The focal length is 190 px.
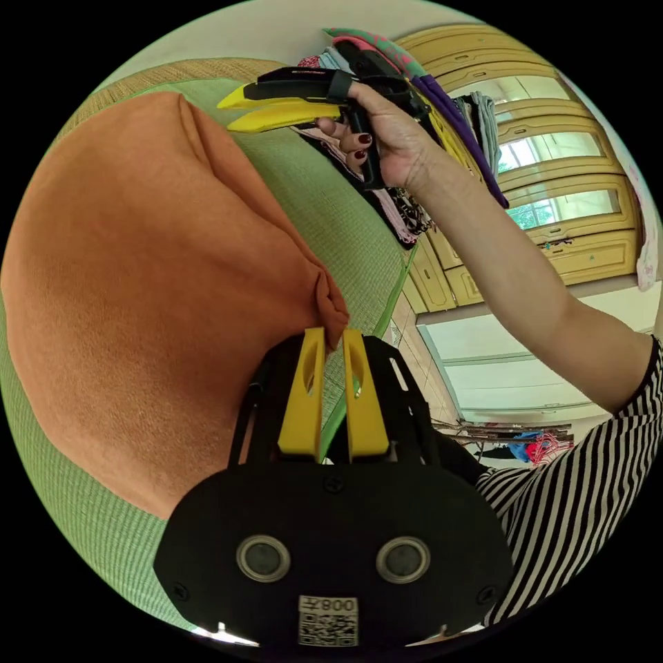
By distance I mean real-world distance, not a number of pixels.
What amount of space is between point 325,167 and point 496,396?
2.975m

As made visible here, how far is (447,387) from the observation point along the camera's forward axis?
7.404ft

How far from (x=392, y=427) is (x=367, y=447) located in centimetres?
1.3

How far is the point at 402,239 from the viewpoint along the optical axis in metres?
0.476

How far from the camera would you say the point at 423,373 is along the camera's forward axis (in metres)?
1.810

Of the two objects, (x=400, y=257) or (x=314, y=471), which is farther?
(x=400, y=257)

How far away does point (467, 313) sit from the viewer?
1.402 meters

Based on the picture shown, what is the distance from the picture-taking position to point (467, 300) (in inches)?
55.01

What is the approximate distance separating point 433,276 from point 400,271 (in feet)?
4.038

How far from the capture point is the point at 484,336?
1436 mm

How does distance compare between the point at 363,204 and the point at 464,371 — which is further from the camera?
the point at 464,371

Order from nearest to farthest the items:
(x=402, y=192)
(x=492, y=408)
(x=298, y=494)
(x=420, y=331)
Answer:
(x=298, y=494) < (x=402, y=192) < (x=420, y=331) < (x=492, y=408)

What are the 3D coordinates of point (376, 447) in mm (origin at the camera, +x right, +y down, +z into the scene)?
(15, 41, 64)

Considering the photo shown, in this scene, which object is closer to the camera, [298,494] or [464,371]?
[298,494]

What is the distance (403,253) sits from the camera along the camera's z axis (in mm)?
486

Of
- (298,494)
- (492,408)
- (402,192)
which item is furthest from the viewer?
(492,408)

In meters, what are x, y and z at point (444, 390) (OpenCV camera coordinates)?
(1.448, 0.697, 2.253)

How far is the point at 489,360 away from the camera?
1598 millimetres

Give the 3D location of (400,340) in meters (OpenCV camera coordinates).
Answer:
(0.540, 0.022, 1.529)

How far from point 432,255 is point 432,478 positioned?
1.609m

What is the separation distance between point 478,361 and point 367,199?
6.576 ft

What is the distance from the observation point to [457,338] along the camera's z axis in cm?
160.6

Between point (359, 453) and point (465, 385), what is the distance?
2687 mm
